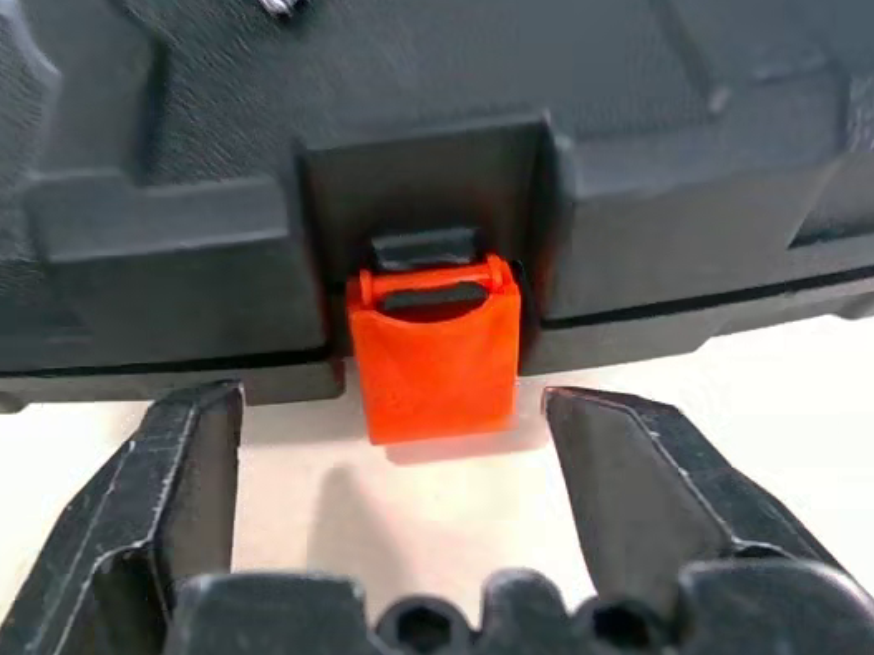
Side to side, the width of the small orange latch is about 25 millimetres.
